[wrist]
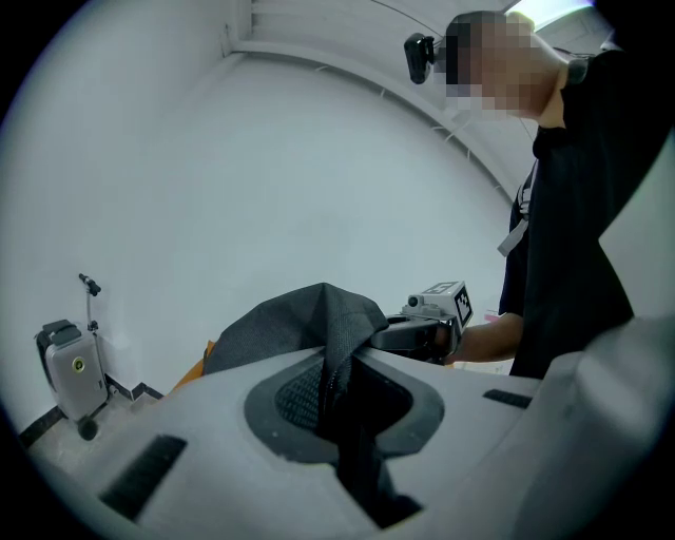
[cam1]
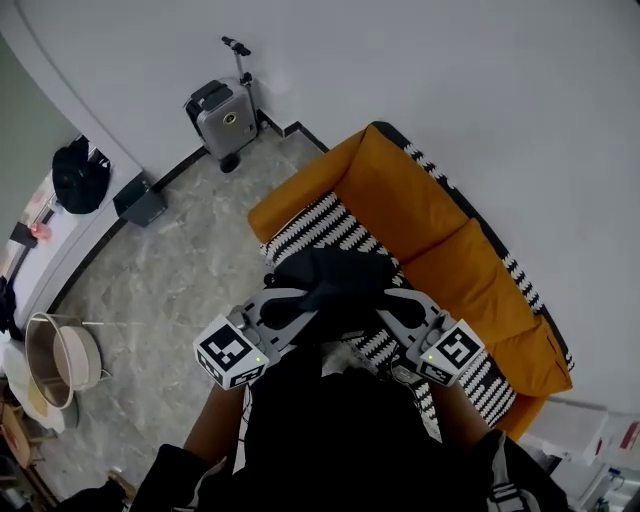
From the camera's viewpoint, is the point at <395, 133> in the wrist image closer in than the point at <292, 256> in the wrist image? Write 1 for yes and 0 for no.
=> 0
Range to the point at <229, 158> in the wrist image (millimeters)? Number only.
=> 663
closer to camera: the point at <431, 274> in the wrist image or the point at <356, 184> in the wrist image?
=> point at <356, 184> in the wrist image
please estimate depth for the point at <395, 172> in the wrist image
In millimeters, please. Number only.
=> 941
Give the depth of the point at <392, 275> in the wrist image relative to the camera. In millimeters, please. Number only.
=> 929
